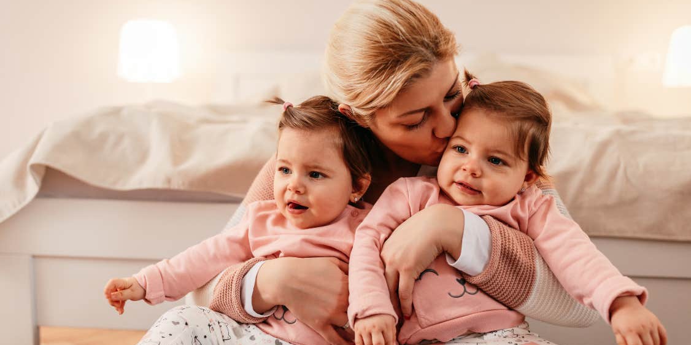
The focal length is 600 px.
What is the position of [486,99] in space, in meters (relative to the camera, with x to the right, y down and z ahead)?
(0.22, -0.11, 0.93)

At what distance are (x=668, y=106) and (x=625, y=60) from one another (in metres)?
0.41

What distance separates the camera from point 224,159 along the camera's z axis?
139cm

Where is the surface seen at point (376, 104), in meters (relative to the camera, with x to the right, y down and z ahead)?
(0.05, -0.10, 0.88)

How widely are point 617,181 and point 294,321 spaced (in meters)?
0.86

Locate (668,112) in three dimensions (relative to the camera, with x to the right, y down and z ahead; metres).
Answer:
(1.88, -0.35, 3.51)

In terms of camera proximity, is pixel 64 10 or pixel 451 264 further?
pixel 64 10

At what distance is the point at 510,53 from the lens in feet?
11.3

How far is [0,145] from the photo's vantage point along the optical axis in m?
3.50

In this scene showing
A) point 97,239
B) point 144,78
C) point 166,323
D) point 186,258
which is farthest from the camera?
point 144,78

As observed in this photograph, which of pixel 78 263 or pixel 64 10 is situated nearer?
pixel 78 263

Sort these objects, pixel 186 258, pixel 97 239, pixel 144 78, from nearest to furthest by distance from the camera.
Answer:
pixel 186 258
pixel 97 239
pixel 144 78

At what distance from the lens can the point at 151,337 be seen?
0.79 meters

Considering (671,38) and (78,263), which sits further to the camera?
(671,38)

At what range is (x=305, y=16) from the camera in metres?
3.44

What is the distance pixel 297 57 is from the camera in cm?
340

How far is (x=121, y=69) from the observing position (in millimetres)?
3169

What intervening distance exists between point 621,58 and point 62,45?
3200mm

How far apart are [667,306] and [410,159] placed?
79cm

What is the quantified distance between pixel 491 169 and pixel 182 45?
294cm

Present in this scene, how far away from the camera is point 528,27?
3423mm

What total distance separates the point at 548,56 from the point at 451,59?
271cm

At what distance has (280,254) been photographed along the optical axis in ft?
3.07
